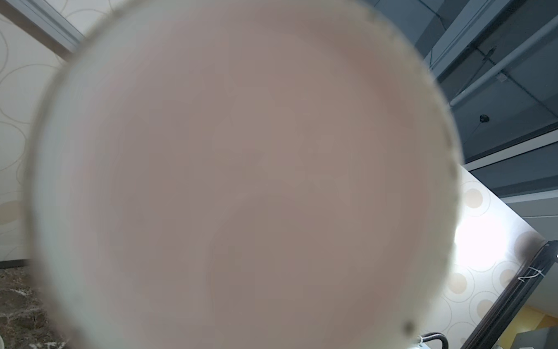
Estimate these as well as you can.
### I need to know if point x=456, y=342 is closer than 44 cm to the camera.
no

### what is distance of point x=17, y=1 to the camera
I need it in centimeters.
35.1

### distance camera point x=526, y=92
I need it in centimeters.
266.1

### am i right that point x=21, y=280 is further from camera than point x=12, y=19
yes

